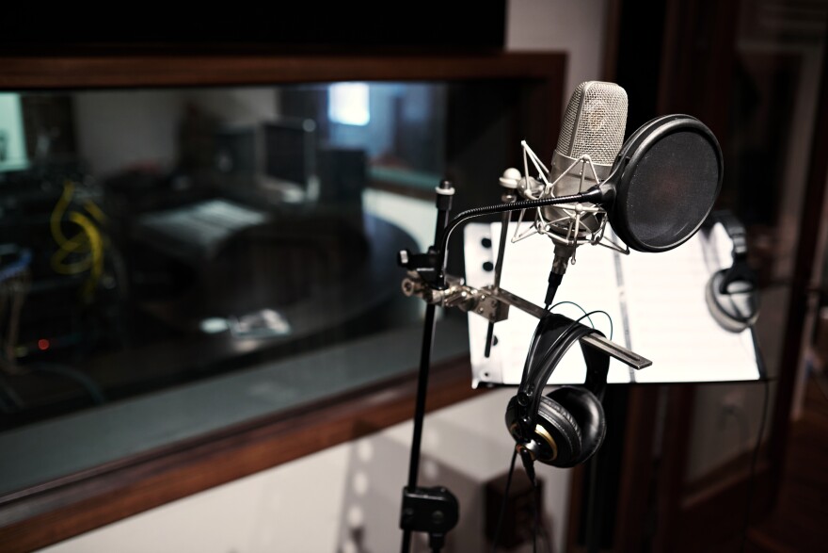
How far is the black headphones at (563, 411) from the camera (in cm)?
91.2
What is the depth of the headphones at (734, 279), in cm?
126.0
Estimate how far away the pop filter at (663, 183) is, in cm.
80.3
